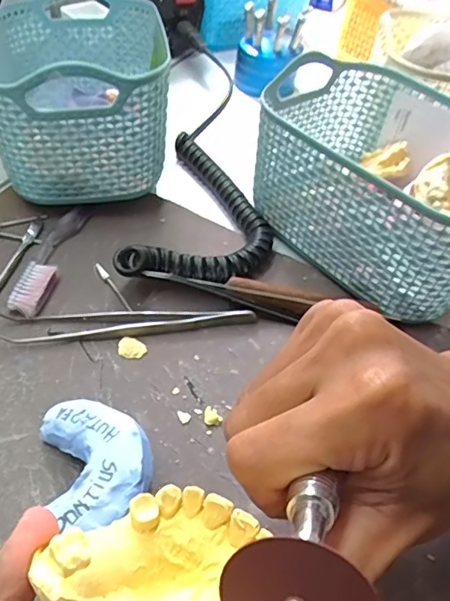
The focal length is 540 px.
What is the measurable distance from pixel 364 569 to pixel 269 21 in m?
0.488

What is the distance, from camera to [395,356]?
0.167 m

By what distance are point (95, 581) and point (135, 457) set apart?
8.0cm

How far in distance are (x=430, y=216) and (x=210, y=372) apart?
13.4 centimetres

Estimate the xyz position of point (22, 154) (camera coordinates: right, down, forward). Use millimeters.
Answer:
(-121, -87, 316)

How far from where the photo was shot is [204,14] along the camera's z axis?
534 mm

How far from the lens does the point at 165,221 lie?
36.9cm

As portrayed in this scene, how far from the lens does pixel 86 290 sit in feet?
1.044

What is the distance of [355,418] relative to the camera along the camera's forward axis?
154 millimetres

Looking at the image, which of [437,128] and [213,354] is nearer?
[213,354]

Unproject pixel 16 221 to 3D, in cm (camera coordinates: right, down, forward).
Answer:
(-13.8, -5.2, 34.7)

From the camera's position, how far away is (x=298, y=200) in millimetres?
336

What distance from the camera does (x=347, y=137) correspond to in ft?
1.367

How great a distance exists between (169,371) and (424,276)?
0.145 m

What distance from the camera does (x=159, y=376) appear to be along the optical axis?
28.3cm

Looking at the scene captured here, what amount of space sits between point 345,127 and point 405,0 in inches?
6.92

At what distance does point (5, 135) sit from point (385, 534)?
28.1cm

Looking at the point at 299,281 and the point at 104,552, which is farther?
the point at 299,281

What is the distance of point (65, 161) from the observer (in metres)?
0.322

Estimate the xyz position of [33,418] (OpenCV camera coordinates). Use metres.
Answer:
(-0.094, 0.058, 0.254)

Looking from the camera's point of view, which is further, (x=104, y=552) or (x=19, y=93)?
(x=19, y=93)

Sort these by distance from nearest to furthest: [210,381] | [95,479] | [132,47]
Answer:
[95,479] → [210,381] → [132,47]

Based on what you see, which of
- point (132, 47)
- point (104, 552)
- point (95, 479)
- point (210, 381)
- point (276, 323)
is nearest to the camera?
point (104, 552)
